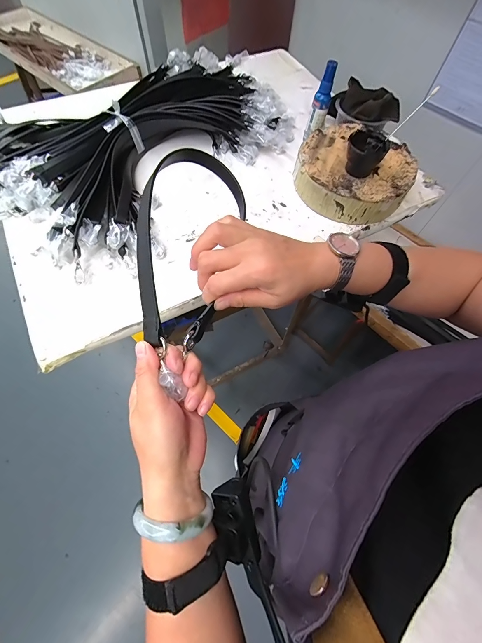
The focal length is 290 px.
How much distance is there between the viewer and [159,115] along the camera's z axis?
1.639 feet

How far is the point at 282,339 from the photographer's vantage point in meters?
1.32

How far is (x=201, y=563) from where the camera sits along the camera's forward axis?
0.743 feet

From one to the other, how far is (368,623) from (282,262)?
224 mm

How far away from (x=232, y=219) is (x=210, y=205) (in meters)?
0.27

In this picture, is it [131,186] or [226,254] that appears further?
[131,186]

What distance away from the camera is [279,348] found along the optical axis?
4.349 ft

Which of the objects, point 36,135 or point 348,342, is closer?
point 36,135

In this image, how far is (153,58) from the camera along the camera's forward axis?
139.0 cm

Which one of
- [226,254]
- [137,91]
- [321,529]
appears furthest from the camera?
[137,91]

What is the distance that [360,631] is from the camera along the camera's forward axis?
0.401 ft

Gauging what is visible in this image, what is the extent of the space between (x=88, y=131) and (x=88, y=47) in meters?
1.74

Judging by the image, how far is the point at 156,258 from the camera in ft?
1.48

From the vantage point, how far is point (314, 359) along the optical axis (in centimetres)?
142.0

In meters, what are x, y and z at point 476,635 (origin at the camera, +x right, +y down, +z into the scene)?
(0.091, 0.122, 0.111)

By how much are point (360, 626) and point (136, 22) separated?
1958mm

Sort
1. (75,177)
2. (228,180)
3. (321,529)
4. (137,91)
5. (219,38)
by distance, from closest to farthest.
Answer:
(321,529)
(228,180)
(75,177)
(137,91)
(219,38)

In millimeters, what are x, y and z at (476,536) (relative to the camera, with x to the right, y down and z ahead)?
(104, 95, 126)

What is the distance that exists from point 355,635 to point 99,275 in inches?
18.07

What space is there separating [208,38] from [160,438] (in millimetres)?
1203

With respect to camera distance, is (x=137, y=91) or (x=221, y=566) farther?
(x=137, y=91)

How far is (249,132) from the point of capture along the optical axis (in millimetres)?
545

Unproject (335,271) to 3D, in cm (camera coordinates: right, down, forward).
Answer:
(9.0, -4.7, 27.3)
